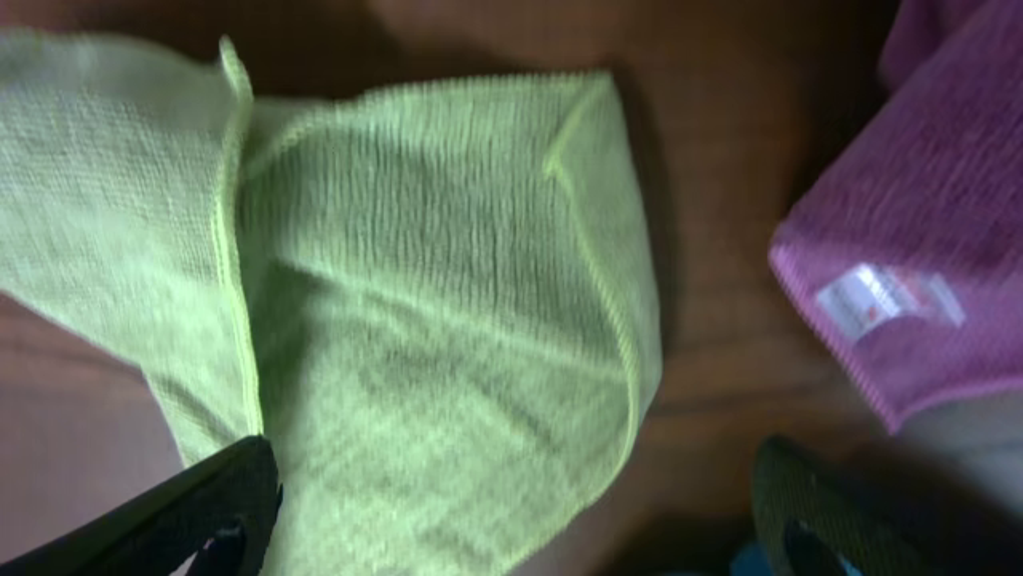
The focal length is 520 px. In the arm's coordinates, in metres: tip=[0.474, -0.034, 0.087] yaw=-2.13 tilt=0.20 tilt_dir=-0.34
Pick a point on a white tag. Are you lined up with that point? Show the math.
White tag: at (875, 295)
Spot straight below the gripper: (518, 337)
Gap right in the image ~ 0.111 m
Gap up in the image ~ 0.016 m
Image right, in the arm's axes = (cos(yaw), sin(yaw)) = (cos(-2.13), sin(-2.13)) = (-0.531, -0.848)
Image up, in the arm's axes = (-sin(yaw), cos(yaw)) = (0.848, -0.531)
Move = gap right * image right + gap up * image up = 0.111 * (-0.531, -0.848) + 0.016 * (0.848, -0.531) = (-0.045, -0.103) m
New position = tip + move = (0.474, -0.034) + (-0.045, -0.103) = (0.429, -0.137) m
Length of the move = sqrt((-0.045)**2 + (-0.103)**2) = 0.112 m
Lined up (within 0.02 m)? 0.112 >= 0.02, so no
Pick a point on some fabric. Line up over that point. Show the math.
Fabric: at (357, 264)
Spot straight below the gripper: (518, 337)
Gap right in the image ~ -0.048 m
Gap up in the image ~ 0.026 m
Image right, in the arm's axes = (cos(yaw), sin(yaw)) = (cos(-2.13), sin(-2.13)) = (-0.531, -0.848)
Image up, in the arm's axes = (-sin(yaw), cos(yaw)) = (0.848, -0.531)
Move = gap right * image right + gap up * image up = -0.048 * (-0.531, -0.848) + 0.026 * (0.848, -0.531) = (0.048, 0.027) m
New position = tip + move = (0.474, -0.034) + (0.048, 0.027) = (0.522, -0.007) m
Length of the move = sqrt(0.048**2 + 0.027**2) = 0.055 m
Lined up before moving (within 0.02 m)? 0.055 >= 0.02, so no
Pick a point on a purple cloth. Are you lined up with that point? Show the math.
Purple cloth: at (911, 205)
Spot straight below the gripper: (518, 337)
Gap right in the image ~ 0.093 m
Gap up in the image ~ 0.047 m
Image right, in the arm's axes = (cos(yaw), sin(yaw)) = (cos(-2.13), sin(-2.13)) = (-0.531, -0.848)
Image up, in the arm's axes = (-sin(yaw), cos(yaw)) = (0.848, -0.531)
Move = gap right * image right + gap up * image up = 0.093 * (-0.531, -0.848) + 0.047 * (0.848, -0.531) = (-0.010, -0.104) m
New position = tip + move = (0.474, -0.034) + (-0.010, -0.104) = (0.464, -0.138) m
Length of the move = sqrt((-0.010)**2 + (-0.104)**2) = 0.104 m
Lined up (within 0.02 m)? 0.104 >= 0.02, so no
